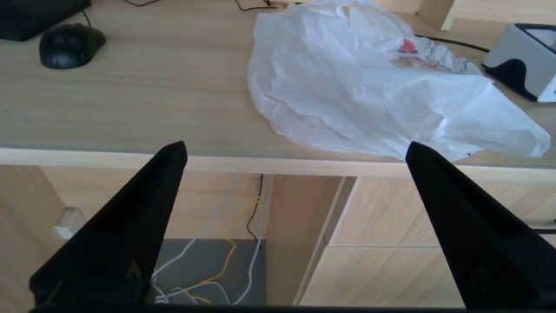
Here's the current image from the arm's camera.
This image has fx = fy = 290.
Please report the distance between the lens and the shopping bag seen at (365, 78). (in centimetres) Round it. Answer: 21 centimetres.
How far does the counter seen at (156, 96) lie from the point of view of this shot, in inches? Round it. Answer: 13 inches.
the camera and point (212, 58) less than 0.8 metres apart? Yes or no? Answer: Yes.
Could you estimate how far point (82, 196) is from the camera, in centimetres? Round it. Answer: 101 centimetres.
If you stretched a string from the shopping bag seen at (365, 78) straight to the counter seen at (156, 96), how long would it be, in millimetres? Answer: 236 millimetres.
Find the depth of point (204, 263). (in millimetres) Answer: 1159 millimetres.
